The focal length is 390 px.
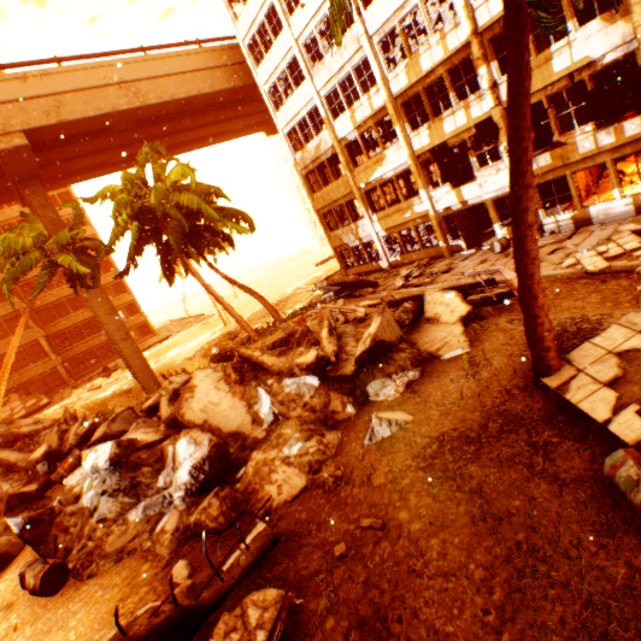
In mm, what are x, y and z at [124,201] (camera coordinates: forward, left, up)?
(19799, 9945, 6049)

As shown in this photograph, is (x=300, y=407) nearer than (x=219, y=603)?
No

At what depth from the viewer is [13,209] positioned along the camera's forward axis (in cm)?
3985

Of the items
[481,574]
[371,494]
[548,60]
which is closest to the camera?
[481,574]

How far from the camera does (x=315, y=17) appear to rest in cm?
2052

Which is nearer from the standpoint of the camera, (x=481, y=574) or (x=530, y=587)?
(x=530, y=587)

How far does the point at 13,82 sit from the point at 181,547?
2704 cm

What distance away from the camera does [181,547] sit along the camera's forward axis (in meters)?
7.19

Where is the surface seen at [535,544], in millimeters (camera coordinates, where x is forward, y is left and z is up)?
(4692, -2632, -2728)

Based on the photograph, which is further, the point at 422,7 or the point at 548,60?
the point at 422,7

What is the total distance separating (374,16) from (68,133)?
1986 centimetres

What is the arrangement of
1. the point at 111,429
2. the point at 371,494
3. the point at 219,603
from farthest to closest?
1. the point at 111,429
2. the point at 371,494
3. the point at 219,603

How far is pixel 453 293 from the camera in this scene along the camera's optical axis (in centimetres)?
1084

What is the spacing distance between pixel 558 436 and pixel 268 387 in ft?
21.5

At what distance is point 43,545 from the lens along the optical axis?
8.48m

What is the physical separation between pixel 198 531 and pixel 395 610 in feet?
13.7

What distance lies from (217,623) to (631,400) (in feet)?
20.9

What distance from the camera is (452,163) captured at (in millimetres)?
24272

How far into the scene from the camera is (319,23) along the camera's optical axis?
20553mm

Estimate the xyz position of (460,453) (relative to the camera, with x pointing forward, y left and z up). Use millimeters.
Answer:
(6436, -2358, -2228)

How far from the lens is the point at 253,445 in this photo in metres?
9.01

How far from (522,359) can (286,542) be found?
587cm

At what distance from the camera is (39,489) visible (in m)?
10.8
